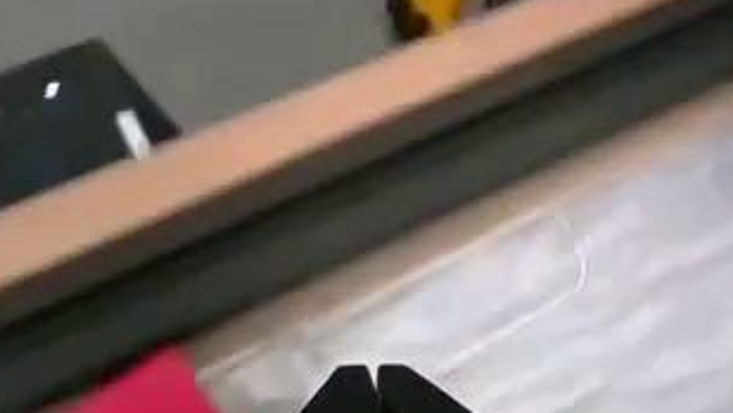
So how far away from us is the spot at (430, 248) in this picture?
A) 37 centimeters
B) 17 centimeters
Answer: B
Depth reading at the spot at (499, 283)?
A) 35 centimeters
B) 25 centimeters
C) 17 centimeters
D) 51 centimeters
Answer: C
Estimate depth: the spot at (700, 340).
A) 18 centimeters
B) 40 centimeters
Answer: A
I'd like to know the distance between the spot at (477, 404) and the spot at (499, 283). Round it.
Answer: 3 centimeters
Give me the range from the camera to the spot at (613, 395).
A) 76 centimeters
B) 17 centimeters
C) 36 centimeters
D) 160 centimeters
Answer: B
Is the spot at (731, 65) more remote from the camera than the spot at (615, 288)?
A) No
B) Yes
Answer: B
